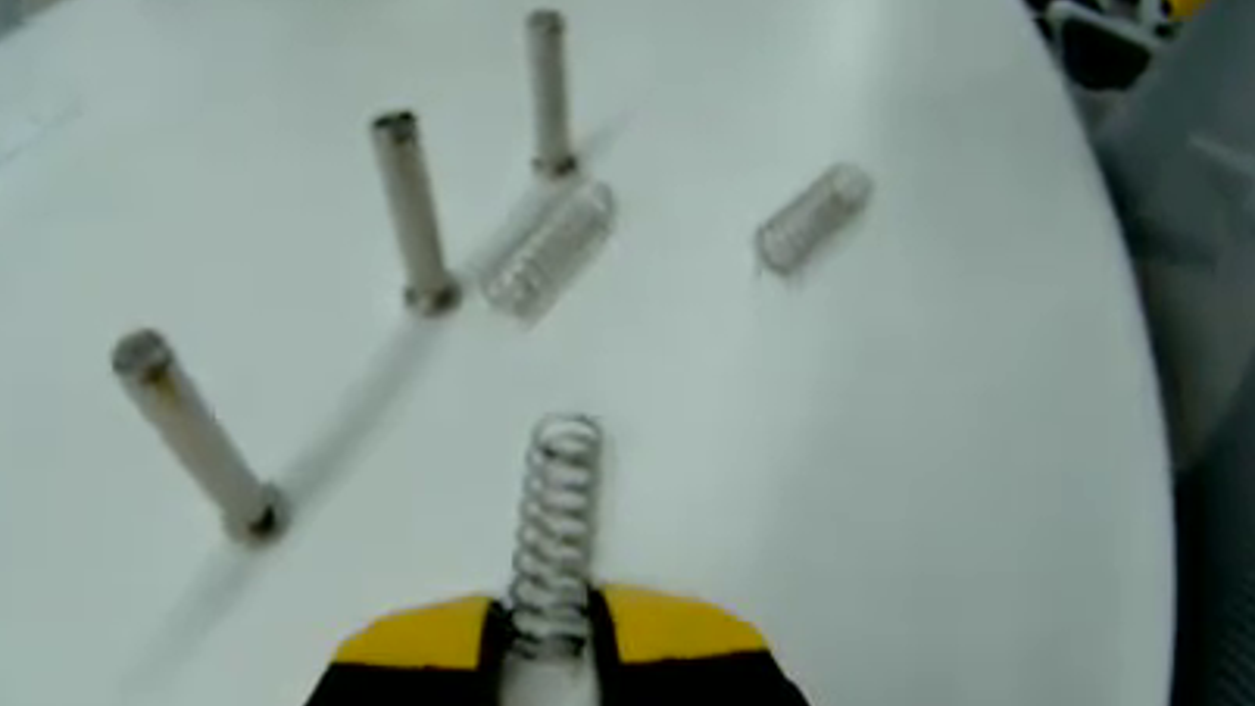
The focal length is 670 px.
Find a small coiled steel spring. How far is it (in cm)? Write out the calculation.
Pixel: (557, 507)
Endpoints: (515, 533), (593, 540)
Size in the image = √((593 − 515)² + (540 − 533)²) = 78 px
Actual size ≈ 1.6 cm
Distance = focal length × actual size ÷ size in the image = 670 × 1.6 ÷ 78 = 13.7 cm
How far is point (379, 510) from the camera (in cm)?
14.0
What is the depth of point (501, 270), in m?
0.195
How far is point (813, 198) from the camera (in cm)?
19.4
